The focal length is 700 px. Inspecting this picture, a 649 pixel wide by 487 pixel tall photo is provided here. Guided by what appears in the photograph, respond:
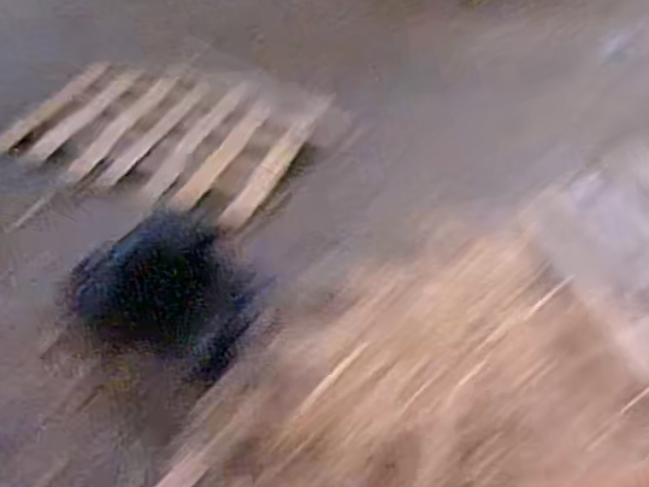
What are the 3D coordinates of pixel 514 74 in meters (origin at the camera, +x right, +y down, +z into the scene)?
(0.332, -0.295, 1.239)

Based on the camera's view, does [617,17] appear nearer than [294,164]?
No

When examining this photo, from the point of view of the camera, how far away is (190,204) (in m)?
0.778

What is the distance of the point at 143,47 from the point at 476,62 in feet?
1.813

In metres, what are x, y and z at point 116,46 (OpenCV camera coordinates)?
(-0.307, -0.290, 1.031)

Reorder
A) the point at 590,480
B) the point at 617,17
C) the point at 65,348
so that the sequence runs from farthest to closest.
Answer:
the point at 617,17, the point at 65,348, the point at 590,480

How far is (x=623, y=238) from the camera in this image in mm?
789

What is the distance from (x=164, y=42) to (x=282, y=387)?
25.71 inches

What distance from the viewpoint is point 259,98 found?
3.036 feet

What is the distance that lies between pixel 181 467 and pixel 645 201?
614 millimetres

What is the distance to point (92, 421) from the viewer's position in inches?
22.67

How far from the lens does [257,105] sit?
91.8 cm

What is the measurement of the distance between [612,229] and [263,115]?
44.6cm

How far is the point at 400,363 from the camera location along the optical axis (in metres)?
0.562

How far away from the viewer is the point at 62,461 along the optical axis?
1.810 ft

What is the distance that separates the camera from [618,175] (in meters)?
0.871

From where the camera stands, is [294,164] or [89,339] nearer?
[89,339]

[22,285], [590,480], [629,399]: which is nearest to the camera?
[590,480]

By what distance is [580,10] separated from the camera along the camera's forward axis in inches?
50.69

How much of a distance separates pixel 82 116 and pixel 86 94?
0.053m

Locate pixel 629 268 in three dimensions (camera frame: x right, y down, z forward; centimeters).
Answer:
(32.1, 2.6, 74.3)

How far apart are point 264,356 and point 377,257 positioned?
0.544 feet
